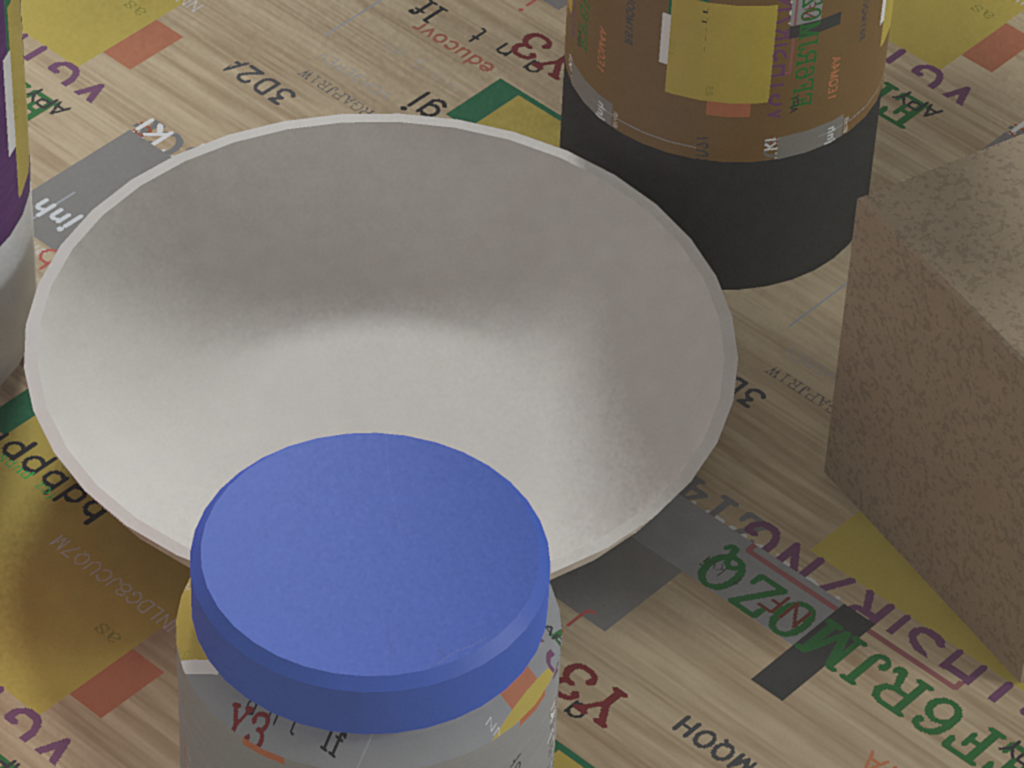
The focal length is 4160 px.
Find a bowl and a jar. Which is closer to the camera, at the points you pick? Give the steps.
Bowl: pixel (382, 323), depth ≈ 96.9 cm
Jar: pixel (368, 614), depth ≈ 73.6 cm
Compare the depths: 73.6 < 96.9
Closer: jar
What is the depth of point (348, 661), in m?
0.73
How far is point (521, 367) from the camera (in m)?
0.96
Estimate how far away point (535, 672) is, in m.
0.75
